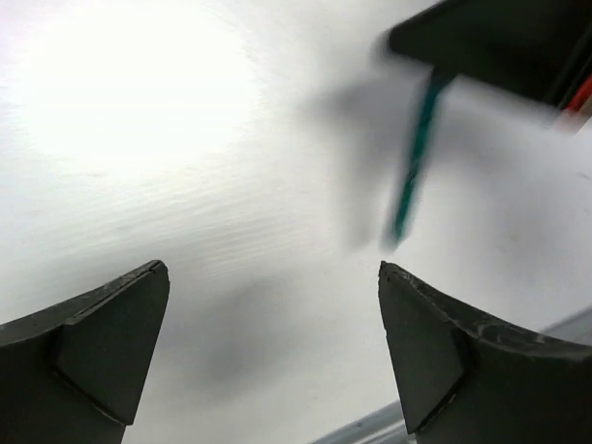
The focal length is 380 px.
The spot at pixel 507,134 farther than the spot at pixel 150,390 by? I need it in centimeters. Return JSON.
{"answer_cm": 8.2}

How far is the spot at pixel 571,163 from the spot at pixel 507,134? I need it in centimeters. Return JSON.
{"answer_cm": 8.6}

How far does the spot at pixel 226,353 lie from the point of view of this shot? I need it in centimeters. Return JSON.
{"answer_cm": 26.7}

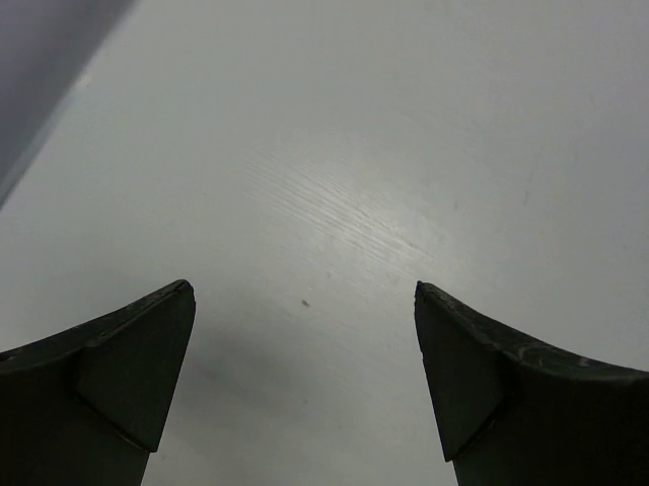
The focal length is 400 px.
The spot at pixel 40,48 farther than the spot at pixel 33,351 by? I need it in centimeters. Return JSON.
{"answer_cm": 24.4}

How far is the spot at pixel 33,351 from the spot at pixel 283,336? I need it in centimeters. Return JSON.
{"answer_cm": 25.0}

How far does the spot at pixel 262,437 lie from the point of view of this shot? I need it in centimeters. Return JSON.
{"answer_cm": 31.8}

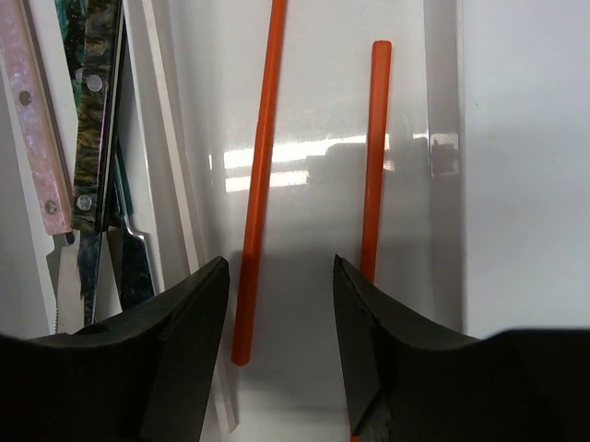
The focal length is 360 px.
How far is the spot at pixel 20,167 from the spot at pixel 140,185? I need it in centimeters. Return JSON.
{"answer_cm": 5.5}

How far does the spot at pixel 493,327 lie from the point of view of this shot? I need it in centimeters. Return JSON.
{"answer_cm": 14.7}

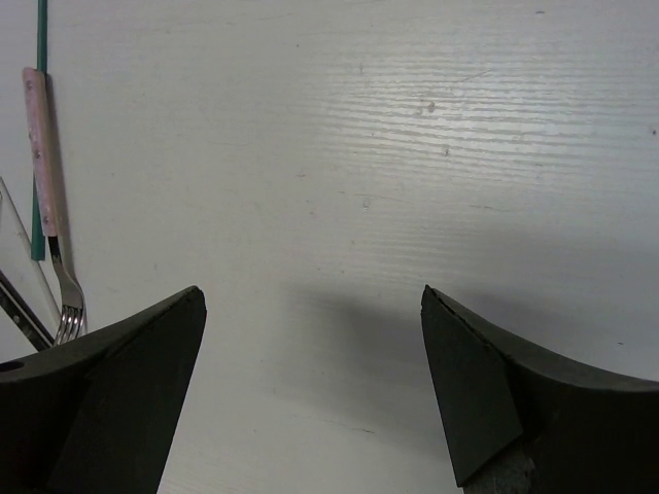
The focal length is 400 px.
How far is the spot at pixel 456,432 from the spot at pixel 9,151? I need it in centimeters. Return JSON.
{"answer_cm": 36.7}

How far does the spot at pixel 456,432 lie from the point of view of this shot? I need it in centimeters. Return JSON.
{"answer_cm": 10.9}

